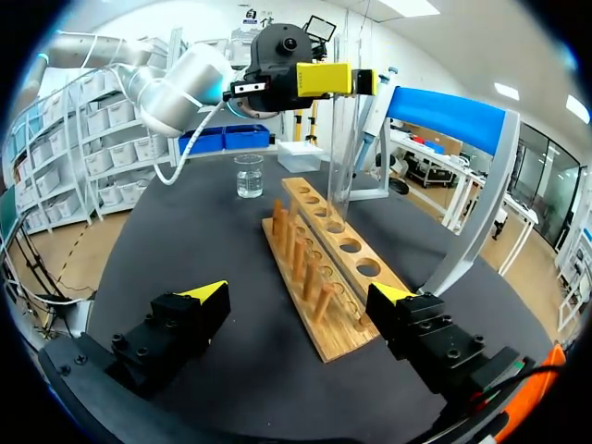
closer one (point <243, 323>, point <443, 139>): point <243, 323>
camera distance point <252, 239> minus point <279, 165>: -311 mm
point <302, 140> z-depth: 2328 mm
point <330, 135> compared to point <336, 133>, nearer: point <336, 133>
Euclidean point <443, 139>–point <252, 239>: 3289 mm
